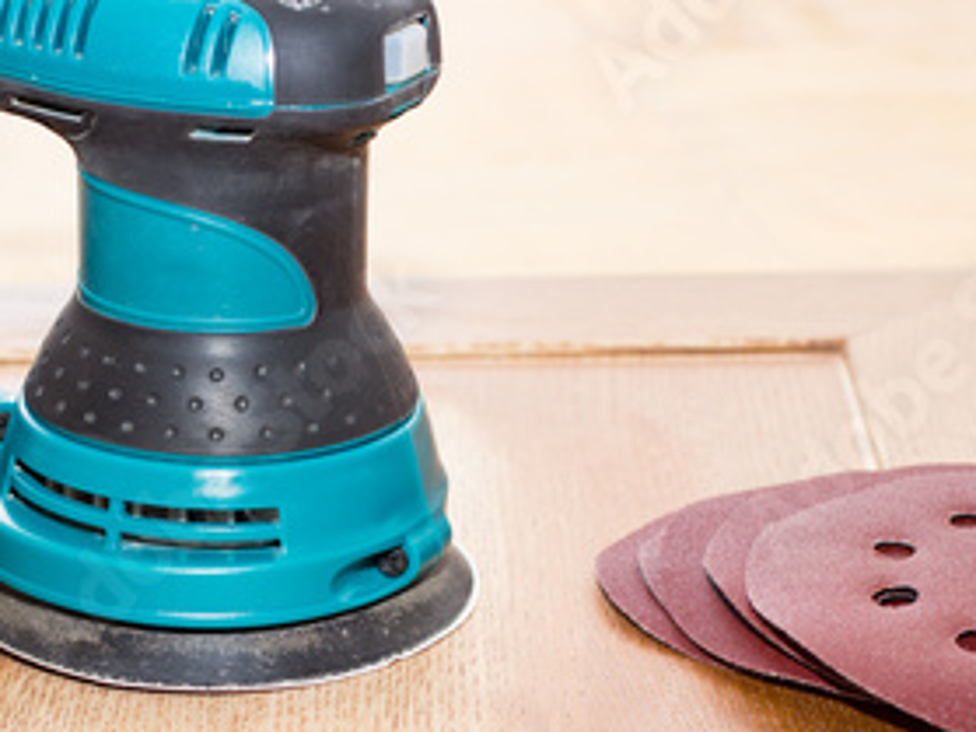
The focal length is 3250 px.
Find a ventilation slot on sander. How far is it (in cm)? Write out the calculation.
Pixel: (169, 520)
Endpoints: (8, 495), (281, 544)
Apparent size = √((281 − 8)² + (544 − 495)²) = 277 px
True size ≈ 6.5 cm
Depth = focal length × true size / apparent size = 3250 × 6.5 / 277 = 76.3 cm
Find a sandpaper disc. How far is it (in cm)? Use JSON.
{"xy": [222, 649], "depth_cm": 77.3}
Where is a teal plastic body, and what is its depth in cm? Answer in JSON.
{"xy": [190, 520], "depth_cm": 76.7}
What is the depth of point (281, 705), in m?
0.77
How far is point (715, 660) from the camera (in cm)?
77.9
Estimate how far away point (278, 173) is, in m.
0.75
